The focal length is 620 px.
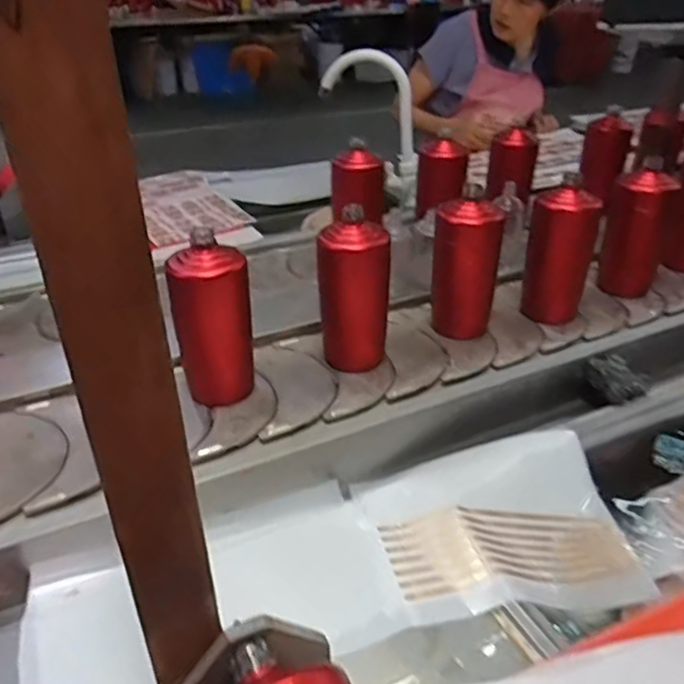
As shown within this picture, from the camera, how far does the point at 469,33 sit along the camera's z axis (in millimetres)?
1562

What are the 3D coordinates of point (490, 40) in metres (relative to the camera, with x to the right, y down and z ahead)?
(0.376, -0.761, 1.559)

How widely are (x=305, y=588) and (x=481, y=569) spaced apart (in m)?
0.151

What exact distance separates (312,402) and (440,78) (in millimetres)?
1301

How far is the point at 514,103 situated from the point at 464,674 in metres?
1.595

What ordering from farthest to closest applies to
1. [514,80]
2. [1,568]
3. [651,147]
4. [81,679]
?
[514,80]
[651,147]
[1,568]
[81,679]

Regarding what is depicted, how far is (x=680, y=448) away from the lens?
69.7cm

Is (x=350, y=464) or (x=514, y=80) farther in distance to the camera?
(x=514, y=80)

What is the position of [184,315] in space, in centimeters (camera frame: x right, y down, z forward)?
(-16.5, -2.8, 64.6)

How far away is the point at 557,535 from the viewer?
589mm

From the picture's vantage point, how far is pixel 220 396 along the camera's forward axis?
2.246 feet

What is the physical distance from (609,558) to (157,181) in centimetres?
120.6

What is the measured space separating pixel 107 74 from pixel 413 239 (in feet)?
2.208

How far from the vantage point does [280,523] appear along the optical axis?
573 millimetres

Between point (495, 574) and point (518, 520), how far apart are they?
7.9 cm

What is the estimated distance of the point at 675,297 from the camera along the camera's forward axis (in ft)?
2.992

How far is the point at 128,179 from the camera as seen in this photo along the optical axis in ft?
0.734

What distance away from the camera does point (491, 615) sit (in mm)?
484

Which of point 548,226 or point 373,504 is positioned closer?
point 373,504

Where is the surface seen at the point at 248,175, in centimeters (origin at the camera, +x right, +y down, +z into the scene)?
(-23.1, -40.9, 152.2)

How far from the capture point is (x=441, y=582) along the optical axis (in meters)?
0.513

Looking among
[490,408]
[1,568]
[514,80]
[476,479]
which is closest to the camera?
[1,568]

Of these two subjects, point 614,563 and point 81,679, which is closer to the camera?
point 81,679
